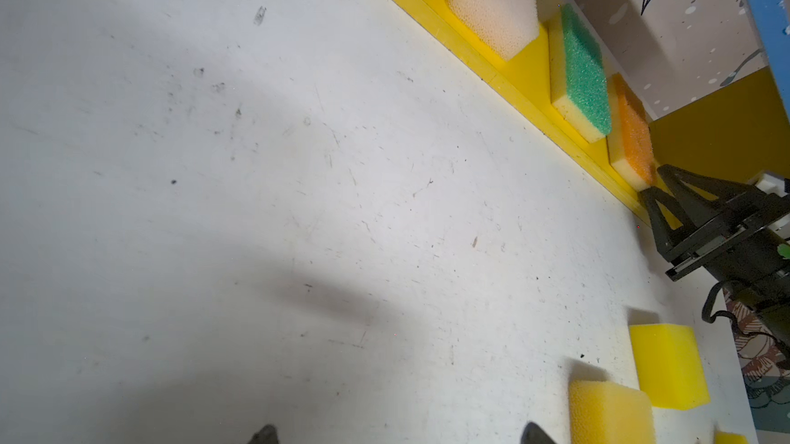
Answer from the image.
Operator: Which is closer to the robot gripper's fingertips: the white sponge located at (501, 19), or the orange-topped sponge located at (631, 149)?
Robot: the white sponge
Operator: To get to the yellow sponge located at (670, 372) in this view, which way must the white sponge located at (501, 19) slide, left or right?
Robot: right
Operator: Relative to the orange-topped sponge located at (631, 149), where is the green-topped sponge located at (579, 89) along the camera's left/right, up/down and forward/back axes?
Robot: left 3.4in, up 1.3in, back 2.1in
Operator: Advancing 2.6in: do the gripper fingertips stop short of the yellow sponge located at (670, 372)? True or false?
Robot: true
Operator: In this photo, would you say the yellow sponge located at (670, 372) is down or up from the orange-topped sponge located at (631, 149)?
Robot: down
